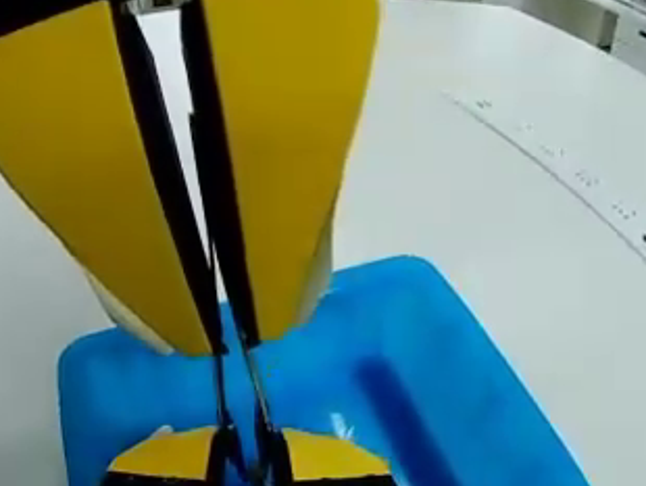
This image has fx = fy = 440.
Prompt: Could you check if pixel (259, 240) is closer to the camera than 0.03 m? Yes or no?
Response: no

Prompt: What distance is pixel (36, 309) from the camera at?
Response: approximately 0.176 m

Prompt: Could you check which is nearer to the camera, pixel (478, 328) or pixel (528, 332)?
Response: pixel (478, 328)

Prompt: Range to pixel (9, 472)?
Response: approximately 0.117 m

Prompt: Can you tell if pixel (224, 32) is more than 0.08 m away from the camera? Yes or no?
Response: no

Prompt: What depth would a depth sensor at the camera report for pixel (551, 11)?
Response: approximately 2.398 m

